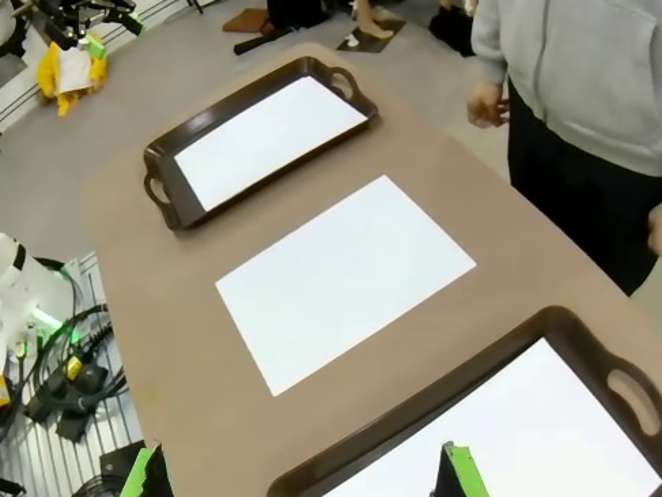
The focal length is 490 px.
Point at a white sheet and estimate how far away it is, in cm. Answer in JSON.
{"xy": [370, 258], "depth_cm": 63.6}
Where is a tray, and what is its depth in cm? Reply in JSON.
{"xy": [167, 188], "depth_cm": 84.8}
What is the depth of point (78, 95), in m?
3.366
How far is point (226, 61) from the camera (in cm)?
283.3
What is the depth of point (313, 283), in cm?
64.5
